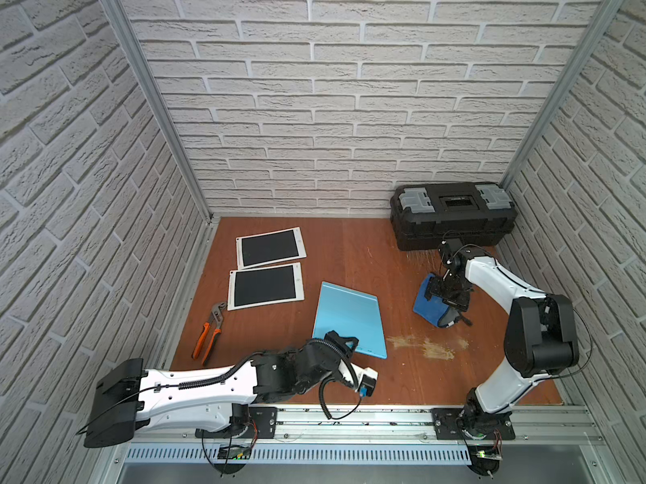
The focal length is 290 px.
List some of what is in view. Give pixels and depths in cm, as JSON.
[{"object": "small white drawing tablet", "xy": [273, 247], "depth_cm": 112.6}, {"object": "black plastic toolbox", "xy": [426, 215], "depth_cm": 99.9}]
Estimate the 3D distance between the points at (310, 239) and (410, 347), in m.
0.534
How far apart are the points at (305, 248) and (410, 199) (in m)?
0.427
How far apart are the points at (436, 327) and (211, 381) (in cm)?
66.4
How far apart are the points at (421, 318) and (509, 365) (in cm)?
39.9
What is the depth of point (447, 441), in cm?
73.0
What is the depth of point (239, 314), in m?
0.952
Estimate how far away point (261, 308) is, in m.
0.970
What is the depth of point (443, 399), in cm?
80.0
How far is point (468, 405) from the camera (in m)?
0.678
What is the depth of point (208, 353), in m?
0.858
